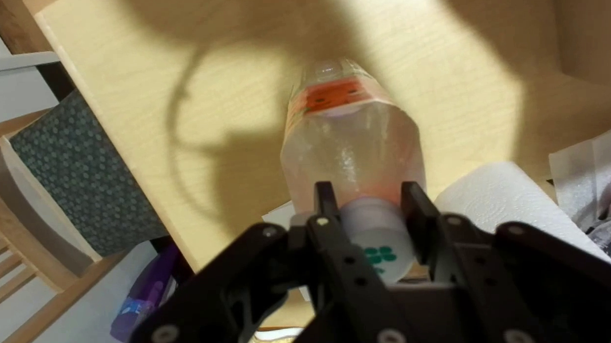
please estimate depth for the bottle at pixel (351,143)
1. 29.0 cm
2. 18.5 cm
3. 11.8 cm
2. 18.5 cm
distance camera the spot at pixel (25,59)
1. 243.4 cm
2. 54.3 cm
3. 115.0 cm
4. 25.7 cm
3. 115.0 cm
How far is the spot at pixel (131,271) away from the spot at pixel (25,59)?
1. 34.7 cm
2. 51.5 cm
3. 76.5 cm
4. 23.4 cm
3. 76.5 cm
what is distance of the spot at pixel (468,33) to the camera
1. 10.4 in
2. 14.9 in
2. 14.9 in
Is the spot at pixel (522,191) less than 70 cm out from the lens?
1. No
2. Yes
2. Yes
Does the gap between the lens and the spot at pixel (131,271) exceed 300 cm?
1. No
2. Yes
1. No
